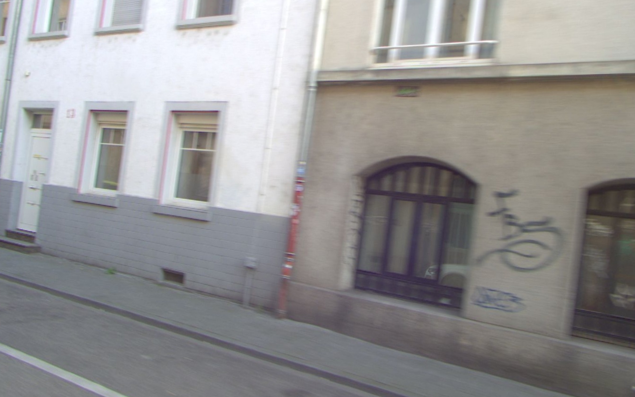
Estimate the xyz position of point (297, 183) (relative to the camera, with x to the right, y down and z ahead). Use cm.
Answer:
(-28, -21, 684)

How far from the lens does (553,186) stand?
17.4 feet

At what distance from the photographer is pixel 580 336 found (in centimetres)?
536

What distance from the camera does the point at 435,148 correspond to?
6052mm

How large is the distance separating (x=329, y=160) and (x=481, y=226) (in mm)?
2337

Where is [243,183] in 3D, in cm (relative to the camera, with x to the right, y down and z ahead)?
(-118, -23, 746)

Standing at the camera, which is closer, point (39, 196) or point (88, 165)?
point (88, 165)

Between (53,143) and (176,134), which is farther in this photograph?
(53,143)

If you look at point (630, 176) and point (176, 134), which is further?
point (176, 134)

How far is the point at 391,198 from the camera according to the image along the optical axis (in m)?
6.68

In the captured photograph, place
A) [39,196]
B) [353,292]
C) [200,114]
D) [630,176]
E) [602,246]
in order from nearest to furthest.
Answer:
[630,176] → [602,246] → [353,292] → [200,114] → [39,196]

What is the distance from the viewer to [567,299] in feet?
16.8

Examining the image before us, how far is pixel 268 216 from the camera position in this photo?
713cm

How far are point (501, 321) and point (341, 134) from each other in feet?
10.6

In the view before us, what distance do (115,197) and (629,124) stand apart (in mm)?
8220

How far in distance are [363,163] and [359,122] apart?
57 centimetres

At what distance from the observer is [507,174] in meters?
5.55

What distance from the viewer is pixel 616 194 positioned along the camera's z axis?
5333mm

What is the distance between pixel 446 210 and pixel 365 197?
47.4 inches

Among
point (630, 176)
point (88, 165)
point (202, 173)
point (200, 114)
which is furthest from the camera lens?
point (202, 173)

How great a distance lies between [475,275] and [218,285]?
3.99m

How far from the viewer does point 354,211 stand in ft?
22.0

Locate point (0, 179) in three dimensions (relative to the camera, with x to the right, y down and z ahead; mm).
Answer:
(-7032, -392, 10504)
